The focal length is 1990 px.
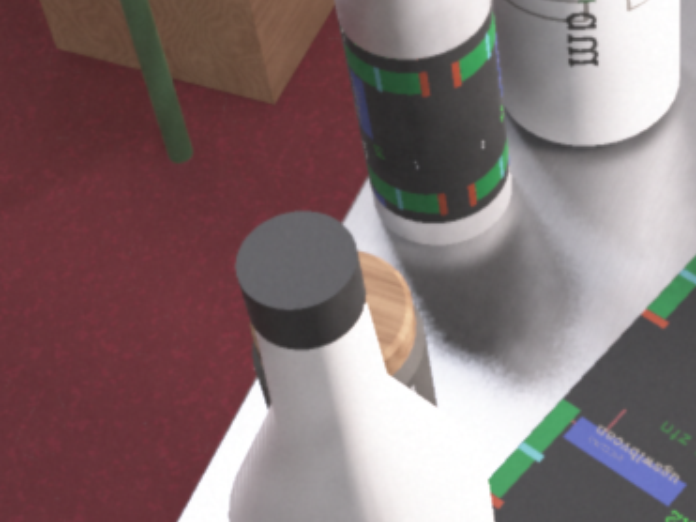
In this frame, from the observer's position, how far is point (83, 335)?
205.3 cm

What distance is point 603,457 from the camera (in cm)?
71.6

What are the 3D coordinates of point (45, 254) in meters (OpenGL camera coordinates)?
(-0.323, 0.007, -2.125)

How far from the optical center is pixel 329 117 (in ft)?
7.188

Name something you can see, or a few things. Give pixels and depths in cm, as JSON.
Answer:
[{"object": "bottle", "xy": [421, 46], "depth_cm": 76.3}]

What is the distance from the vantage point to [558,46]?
830 millimetres

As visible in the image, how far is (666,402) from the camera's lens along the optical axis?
2.382 ft

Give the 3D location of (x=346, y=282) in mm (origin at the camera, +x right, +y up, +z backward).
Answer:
(0, -5, -477)

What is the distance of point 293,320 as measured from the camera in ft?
1.567

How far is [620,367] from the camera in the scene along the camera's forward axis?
0.738 meters

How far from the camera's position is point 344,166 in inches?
84.45
